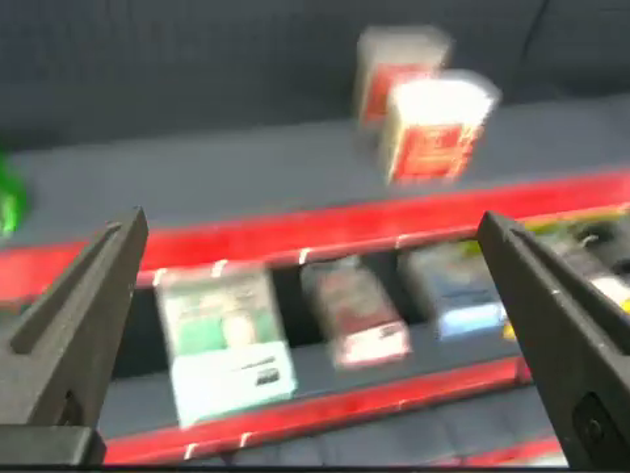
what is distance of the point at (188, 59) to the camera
Around 55cm

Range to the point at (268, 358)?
Around 66cm

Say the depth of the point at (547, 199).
Around 44cm

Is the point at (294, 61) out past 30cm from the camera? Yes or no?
Yes

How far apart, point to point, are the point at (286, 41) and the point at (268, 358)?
Around 46cm

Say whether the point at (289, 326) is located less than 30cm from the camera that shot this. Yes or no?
No

